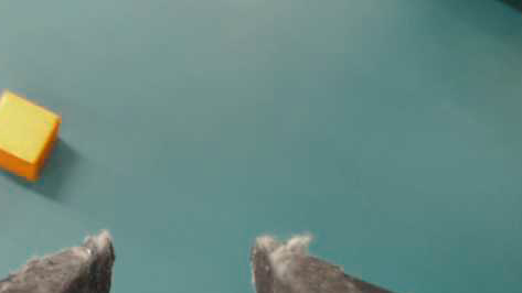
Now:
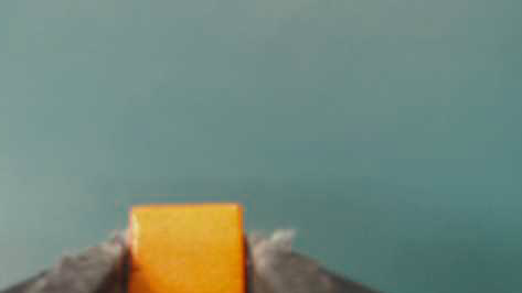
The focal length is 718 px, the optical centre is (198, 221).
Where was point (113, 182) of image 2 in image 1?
out of view
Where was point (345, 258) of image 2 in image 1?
[96, 141]
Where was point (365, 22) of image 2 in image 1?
[148, 11]
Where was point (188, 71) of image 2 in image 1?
[37, 5]
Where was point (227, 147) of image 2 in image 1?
[49, 59]
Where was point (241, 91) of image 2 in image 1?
[65, 29]
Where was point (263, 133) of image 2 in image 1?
[71, 58]
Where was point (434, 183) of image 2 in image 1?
[155, 115]
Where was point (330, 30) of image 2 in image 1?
[127, 9]
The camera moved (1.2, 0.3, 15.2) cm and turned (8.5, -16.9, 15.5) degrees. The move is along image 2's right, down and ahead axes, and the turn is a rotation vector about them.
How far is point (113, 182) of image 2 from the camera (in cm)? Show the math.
In image 1: out of view, so can't triangulate
Depth ≈ 19.7 cm
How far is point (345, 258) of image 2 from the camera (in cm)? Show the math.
In image 1: (96, 141)
Lens distortion: small
Corrected for the turn = (96, 141) rotated by (-8.5, 16.9, -15.5) degrees = (304, 249)
Shift in x = 304 - 345 = -41 px
Pixels from centre = 304 - 198 = 106 px
Depth = (focal length · move right - pixels from centre · move ahead) / shift = (718 · 1.2 - 106 · 15.2) / (-41) = (861.6 - 1611.2) / (-41) = -749.6 / (-41) = 18.3 cm
